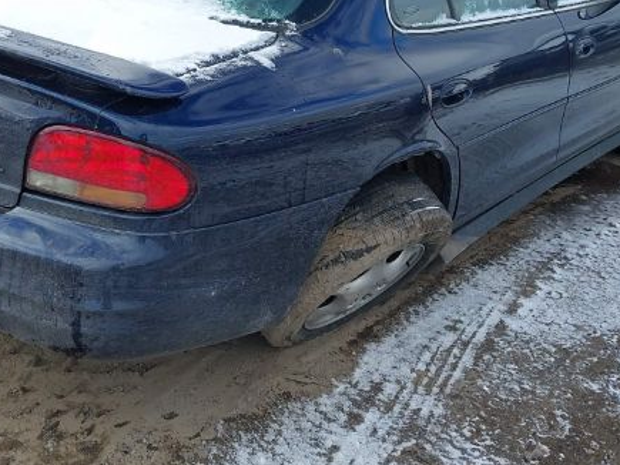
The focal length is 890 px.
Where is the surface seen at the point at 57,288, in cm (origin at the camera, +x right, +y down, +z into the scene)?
(-64, 14, 222)

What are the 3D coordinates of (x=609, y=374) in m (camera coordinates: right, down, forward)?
(1.00, 0.47, 3.23)

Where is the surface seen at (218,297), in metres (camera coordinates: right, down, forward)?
(-0.25, 0.18, 2.45)

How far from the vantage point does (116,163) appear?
2.19m

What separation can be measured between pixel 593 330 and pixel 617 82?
140 centimetres

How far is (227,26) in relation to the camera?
105 inches

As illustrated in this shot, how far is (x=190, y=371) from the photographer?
2.98 m

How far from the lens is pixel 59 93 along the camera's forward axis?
2.20 m

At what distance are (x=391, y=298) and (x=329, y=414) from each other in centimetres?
69

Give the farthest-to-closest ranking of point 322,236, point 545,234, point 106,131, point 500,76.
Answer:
1. point 545,234
2. point 500,76
3. point 322,236
4. point 106,131

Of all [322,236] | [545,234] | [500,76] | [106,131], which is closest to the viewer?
[106,131]

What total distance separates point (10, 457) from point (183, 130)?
3.50 ft

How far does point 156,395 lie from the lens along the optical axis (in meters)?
2.84

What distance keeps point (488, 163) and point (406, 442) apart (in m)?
1.16

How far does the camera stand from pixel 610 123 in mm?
4439

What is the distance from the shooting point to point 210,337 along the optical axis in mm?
2517

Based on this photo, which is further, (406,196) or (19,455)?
(406,196)

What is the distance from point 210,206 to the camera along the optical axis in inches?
91.4

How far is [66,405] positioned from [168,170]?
951 mm

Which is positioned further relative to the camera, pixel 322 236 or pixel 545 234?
pixel 545 234

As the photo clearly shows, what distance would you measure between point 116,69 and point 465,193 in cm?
159

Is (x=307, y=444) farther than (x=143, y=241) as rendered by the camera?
Yes

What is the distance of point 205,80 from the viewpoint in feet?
7.65
